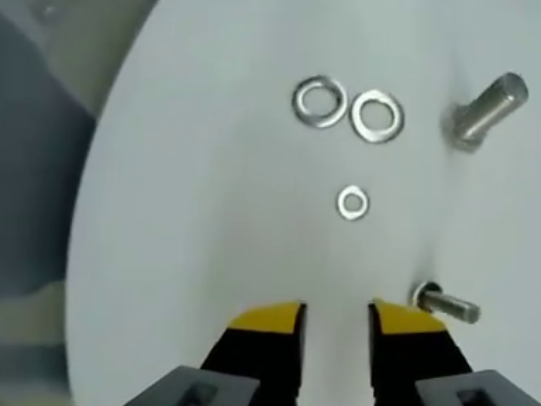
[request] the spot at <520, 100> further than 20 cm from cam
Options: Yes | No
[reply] No
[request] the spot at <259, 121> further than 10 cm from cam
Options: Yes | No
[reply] Yes
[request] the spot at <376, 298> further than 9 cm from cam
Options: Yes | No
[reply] Yes
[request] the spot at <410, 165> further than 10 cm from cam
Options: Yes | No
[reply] Yes
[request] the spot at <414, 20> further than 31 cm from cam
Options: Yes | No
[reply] No
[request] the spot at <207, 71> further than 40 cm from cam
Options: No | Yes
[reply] No
